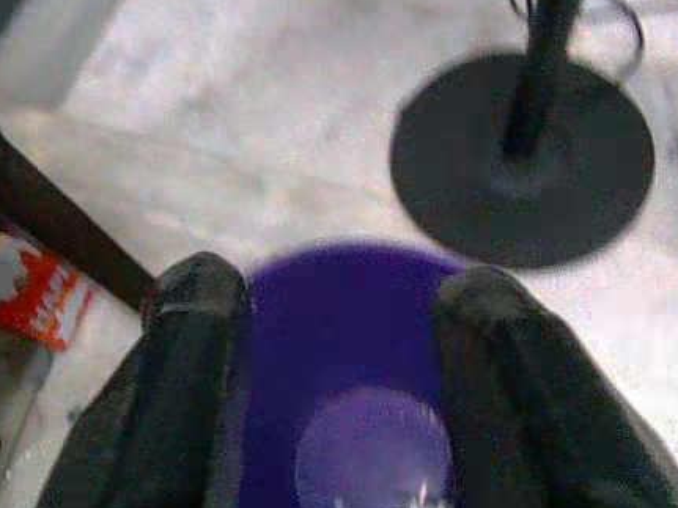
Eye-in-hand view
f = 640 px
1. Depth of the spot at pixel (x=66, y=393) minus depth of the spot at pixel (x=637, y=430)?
Around 67.0 cm
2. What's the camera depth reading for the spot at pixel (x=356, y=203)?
Around 76.1 cm
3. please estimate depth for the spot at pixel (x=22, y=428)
Around 72.3 cm
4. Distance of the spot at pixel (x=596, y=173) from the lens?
Around 71.7 cm
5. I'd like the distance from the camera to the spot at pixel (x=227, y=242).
Around 76.6 cm
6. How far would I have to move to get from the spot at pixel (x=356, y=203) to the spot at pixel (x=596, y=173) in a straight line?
Around 26.3 cm
